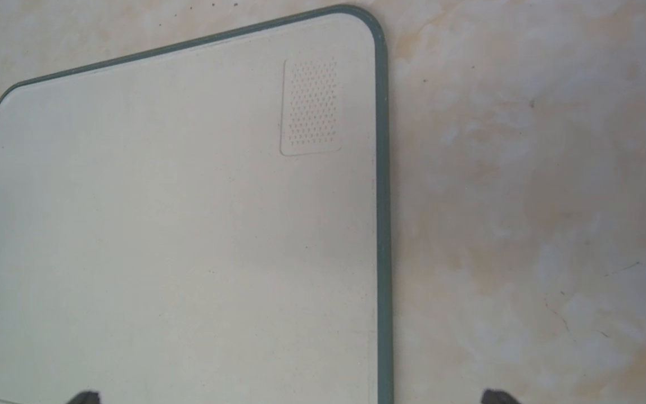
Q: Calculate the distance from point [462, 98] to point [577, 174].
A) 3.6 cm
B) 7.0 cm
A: B) 7.0 cm
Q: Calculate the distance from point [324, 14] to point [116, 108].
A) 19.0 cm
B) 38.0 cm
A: A) 19.0 cm
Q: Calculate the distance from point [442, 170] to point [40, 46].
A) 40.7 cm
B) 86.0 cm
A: A) 40.7 cm
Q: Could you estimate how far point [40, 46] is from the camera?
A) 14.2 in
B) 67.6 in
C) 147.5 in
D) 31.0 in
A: A) 14.2 in
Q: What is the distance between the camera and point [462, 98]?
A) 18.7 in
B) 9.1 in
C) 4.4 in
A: B) 9.1 in
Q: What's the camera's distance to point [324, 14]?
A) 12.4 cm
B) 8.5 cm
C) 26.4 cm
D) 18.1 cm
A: C) 26.4 cm
